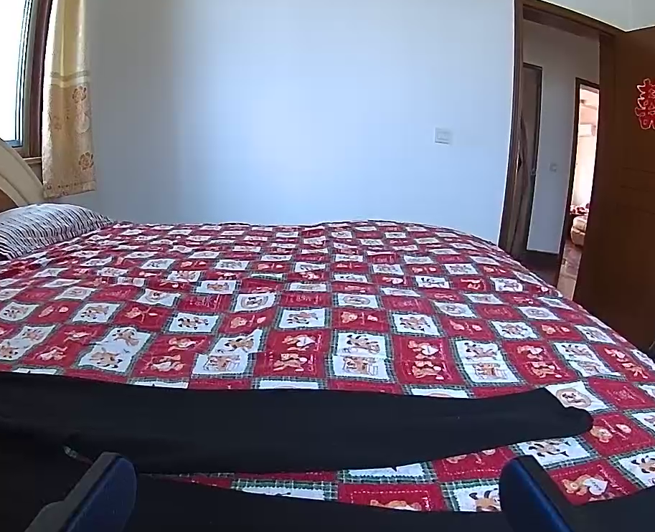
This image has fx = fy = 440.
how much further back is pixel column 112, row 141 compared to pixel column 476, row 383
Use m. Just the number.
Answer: 1.93
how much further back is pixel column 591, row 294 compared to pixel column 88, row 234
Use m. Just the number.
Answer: 1.31
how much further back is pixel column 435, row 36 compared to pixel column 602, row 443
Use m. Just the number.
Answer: 2.04
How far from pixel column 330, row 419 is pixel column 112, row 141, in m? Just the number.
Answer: 2.51
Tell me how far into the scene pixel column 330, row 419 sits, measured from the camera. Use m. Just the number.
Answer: 0.30
